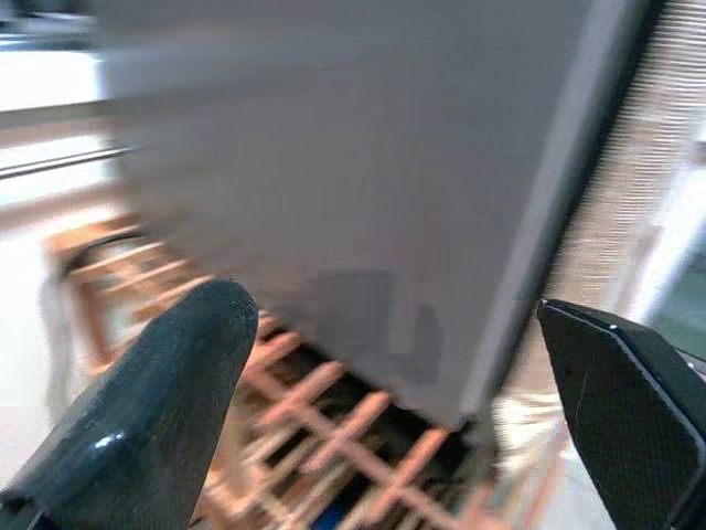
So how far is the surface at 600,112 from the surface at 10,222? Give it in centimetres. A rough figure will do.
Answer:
Straight line: 50cm.
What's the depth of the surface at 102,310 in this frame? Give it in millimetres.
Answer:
Around 498mm.
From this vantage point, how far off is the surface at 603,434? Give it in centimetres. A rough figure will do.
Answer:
Estimated at 8cm.
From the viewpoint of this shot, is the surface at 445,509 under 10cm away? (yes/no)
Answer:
no
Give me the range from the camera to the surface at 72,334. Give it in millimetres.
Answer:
That's 523mm.
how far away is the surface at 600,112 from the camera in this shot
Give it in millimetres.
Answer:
That's 176mm.
